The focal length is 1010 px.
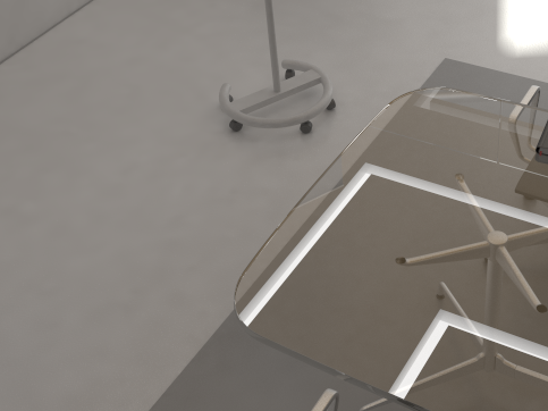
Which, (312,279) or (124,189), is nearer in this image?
(312,279)

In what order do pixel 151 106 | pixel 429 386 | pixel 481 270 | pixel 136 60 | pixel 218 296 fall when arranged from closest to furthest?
pixel 429 386 → pixel 481 270 → pixel 218 296 → pixel 151 106 → pixel 136 60

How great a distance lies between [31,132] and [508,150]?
250 cm

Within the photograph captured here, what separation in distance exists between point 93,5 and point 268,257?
324 cm

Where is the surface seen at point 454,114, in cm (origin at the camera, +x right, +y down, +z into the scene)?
(63, -32, 346)

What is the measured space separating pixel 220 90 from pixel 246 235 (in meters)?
0.94

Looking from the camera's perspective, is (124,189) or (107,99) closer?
(124,189)

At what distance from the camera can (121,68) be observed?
5.23 m

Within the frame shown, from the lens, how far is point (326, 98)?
4682mm

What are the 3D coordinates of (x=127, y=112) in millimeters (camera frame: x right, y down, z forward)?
(-707, -451, 4921)

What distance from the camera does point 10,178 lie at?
181 inches

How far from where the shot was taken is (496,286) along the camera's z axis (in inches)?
111

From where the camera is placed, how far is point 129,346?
12.3 ft

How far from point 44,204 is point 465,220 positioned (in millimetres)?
2099

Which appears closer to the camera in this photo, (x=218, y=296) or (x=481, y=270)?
(x=481, y=270)

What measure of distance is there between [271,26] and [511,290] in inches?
83.6

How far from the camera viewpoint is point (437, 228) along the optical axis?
3.03m

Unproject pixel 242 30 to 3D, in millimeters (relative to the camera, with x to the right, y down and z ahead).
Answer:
(-173, -952, 5438)

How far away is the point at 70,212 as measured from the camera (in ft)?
14.4

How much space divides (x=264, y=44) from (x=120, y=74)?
76cm

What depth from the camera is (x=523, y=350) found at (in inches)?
104

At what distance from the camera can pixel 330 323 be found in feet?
9.11

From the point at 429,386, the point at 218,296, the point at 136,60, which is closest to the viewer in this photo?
the point at 429,386
